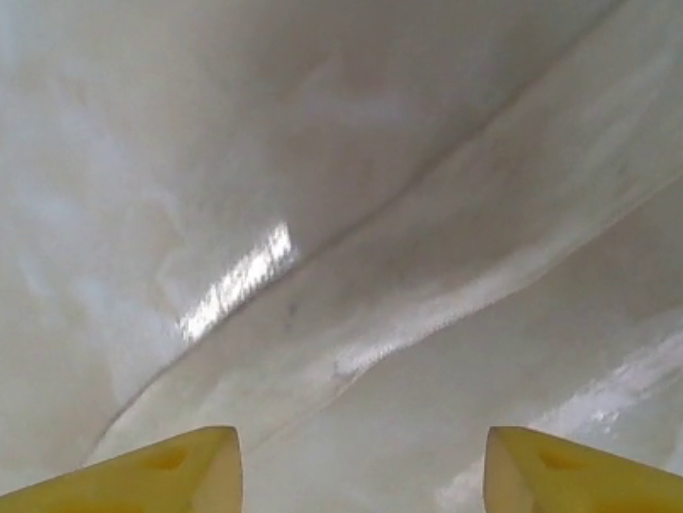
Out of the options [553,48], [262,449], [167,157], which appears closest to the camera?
[553,48]

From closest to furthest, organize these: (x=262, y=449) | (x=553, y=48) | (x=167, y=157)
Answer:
(x=553, y=48) → (x=167, y=157) → (x=262, y=449)

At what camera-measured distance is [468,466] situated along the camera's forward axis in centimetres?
13.1

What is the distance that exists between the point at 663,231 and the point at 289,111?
2.36 inches

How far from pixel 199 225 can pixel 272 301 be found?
0.74 inches

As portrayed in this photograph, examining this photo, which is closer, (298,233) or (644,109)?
(644,109)

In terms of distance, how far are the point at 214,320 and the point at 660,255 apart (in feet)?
0.255

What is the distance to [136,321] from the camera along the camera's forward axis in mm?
131

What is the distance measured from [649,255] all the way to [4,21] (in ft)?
0.357

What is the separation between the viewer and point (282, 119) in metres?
0.104

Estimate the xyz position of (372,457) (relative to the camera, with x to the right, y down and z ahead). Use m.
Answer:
(0.006, 0.040, 0.135)

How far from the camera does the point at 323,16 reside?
95mm

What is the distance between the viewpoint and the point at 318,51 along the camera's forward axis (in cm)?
9.7

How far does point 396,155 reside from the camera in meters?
0.103

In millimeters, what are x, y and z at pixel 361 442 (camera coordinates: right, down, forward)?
(4, 36, 133)

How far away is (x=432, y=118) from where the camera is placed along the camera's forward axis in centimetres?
9.9

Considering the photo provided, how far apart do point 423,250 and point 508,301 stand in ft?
0.054

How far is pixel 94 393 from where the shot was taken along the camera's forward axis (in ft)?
0.469

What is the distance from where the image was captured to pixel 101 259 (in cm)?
12.5

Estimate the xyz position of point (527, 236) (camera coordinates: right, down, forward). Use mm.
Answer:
(29, -3, 105)

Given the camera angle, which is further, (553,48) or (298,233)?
(298,233)

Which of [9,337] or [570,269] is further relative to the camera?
[9,337]
